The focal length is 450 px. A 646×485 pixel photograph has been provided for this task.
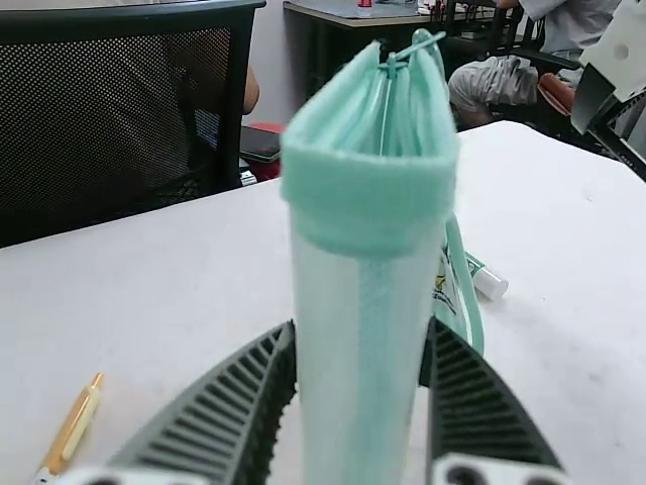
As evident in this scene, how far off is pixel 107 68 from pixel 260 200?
0.782ft

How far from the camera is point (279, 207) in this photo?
486 mm

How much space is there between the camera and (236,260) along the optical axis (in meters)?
0.411

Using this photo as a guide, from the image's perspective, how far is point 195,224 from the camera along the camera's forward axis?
0.461 metres

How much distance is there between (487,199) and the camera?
50.3 centimetres

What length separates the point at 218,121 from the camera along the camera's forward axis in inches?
26.38

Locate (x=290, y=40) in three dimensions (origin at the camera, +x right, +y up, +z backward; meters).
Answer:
(-0.170, 1.055, -2.368)

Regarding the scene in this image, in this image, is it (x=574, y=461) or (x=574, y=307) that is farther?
(x=574, y=307)

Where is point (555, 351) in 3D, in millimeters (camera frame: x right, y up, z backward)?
(164, -75, -322)

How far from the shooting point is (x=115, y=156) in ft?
1.959

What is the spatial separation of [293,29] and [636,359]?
7.819ft

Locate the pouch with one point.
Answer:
[368, 202]

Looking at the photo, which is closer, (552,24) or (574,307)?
(574,307)

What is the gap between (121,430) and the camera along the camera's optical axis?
0.277m

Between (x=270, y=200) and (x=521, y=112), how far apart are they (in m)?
2.117

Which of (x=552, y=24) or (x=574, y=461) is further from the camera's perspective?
(x=552, y=24)

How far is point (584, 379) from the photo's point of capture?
0.302m

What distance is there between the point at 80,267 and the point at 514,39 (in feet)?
8.221
